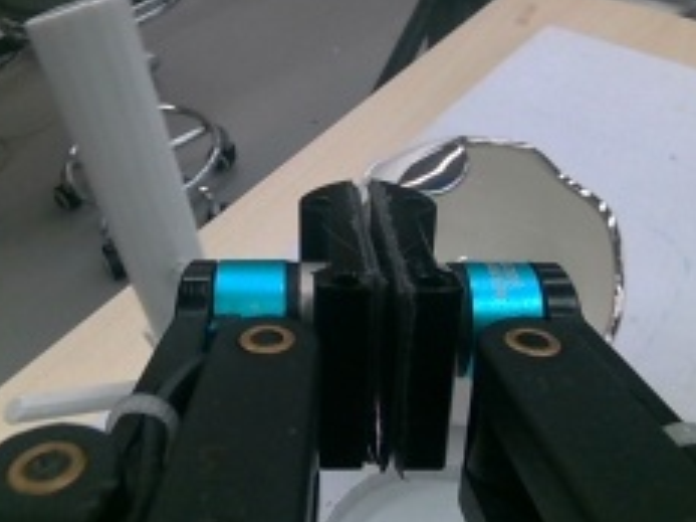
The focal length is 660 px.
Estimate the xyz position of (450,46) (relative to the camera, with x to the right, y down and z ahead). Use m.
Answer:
(0.095, -0.201, 0.612)

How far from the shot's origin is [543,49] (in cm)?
56.9

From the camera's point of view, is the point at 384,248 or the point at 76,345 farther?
the point at 76,345

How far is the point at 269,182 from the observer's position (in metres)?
0.494

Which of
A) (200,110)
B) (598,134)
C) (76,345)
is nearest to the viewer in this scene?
(76,345)

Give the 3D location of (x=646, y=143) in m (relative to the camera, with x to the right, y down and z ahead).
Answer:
(0.215, -0.086, 0.484)

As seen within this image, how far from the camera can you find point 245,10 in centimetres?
196.0

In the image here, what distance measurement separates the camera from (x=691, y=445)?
67 millimetres

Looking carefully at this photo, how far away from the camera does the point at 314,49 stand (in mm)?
1795

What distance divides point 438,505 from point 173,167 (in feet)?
0.741

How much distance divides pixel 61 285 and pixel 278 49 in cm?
91.6

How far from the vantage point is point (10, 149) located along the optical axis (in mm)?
1552

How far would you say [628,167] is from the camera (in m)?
0.466

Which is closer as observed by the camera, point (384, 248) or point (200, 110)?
point (384, 248)

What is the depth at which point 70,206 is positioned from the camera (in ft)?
4.579

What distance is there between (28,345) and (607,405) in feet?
4.159

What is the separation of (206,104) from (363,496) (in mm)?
1472

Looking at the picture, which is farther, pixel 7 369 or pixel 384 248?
pixel 7 369

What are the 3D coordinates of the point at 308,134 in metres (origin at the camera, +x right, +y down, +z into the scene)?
(-0.095, -0.302, 1.543)

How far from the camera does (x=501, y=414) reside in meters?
0.071

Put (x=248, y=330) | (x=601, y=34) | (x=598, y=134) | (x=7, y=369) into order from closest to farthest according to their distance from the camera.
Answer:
(x=248, y=330) → (x=598, y=134) → (x=601, y=34) → (x=7, y=369)

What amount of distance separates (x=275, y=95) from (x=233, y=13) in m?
0.477

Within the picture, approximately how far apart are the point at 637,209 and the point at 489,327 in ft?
1.319
